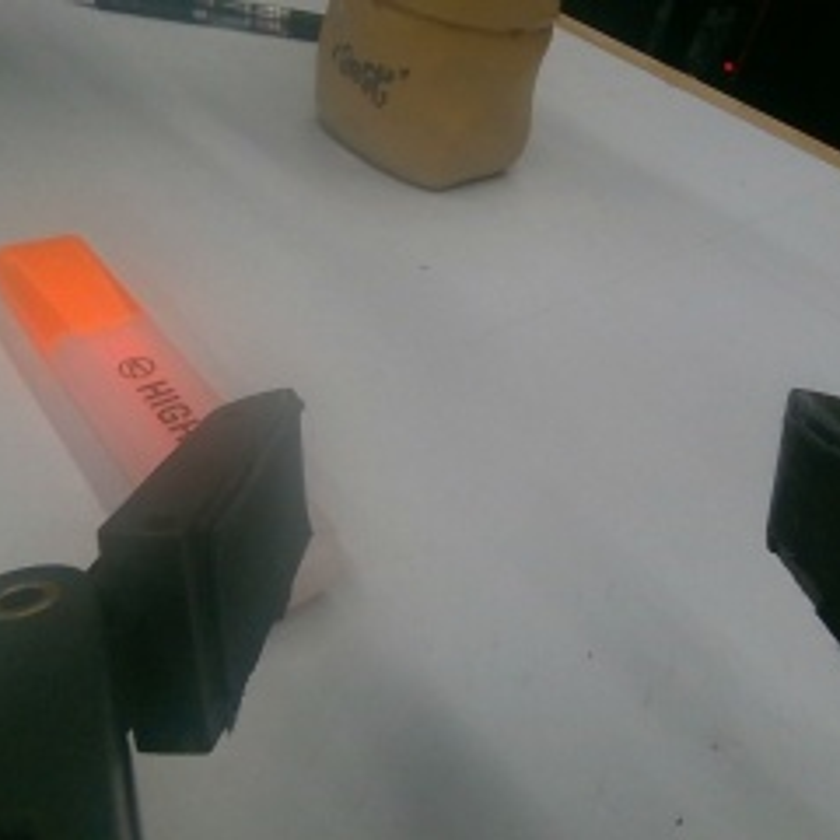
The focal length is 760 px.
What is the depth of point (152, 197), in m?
0.24
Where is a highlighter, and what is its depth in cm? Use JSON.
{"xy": [99, 362], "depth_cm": 16.0}
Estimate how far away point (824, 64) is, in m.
1.63
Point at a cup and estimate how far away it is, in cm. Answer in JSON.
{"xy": [435, 89], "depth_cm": 25.4}
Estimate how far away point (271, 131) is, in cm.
28.8
